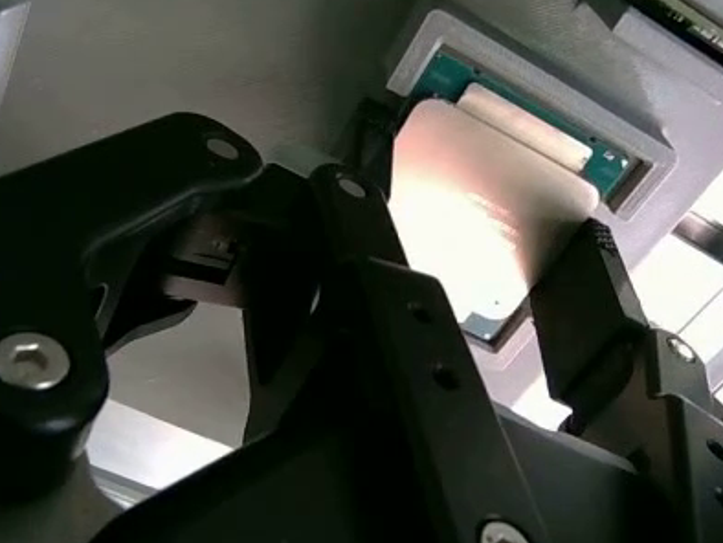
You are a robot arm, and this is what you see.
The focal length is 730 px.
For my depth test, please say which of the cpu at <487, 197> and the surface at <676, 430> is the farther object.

The cpu at <487, 197>

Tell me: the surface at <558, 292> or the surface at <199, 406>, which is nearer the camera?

The surface at <558, 292>

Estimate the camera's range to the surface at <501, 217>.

5.8 inches

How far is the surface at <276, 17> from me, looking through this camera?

5.6 inches

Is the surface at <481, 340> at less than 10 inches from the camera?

Yes

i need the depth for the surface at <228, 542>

2.4 inches

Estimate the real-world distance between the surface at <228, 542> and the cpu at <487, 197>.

3.8 inches

